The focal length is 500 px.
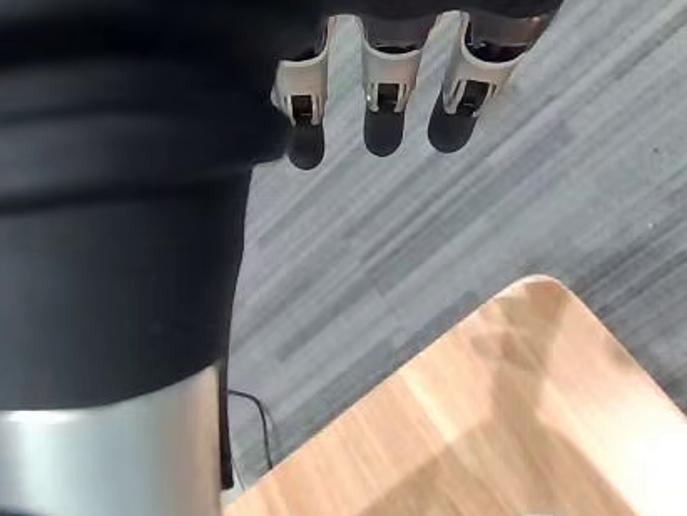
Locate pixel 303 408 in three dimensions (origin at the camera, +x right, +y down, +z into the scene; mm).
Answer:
(-64, 238, 797)

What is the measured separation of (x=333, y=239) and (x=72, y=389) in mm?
779

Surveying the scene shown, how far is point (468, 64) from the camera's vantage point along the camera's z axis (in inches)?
5.38

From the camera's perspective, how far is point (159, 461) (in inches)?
2.67

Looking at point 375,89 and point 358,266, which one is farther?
point 358,266

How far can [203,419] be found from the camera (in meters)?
0.07

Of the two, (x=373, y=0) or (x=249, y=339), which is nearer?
(x=373, y=0)

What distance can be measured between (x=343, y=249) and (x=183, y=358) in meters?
0.76

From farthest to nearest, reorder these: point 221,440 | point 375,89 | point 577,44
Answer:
point 577,44 > point 375,89 > point 221,440

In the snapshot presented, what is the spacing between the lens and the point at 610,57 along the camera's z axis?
69.9cm

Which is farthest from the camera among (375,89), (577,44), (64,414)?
(577,44)

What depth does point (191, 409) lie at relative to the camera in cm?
7.1

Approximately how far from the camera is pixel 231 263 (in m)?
0.07

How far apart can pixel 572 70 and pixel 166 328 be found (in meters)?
0.79

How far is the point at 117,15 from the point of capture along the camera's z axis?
0.05 m

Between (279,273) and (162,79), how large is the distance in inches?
32.42

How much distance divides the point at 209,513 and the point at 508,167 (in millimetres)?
723

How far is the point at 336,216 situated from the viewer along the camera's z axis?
2.765ft

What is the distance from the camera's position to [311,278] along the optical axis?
841 millimetres

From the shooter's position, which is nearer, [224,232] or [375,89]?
[224,232]

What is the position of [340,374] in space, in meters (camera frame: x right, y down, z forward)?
(-0.006, 0.181, 0.781)

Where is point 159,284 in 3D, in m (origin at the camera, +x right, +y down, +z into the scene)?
(-0.022, 0.003, 0.061)

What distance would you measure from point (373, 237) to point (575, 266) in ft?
0.96
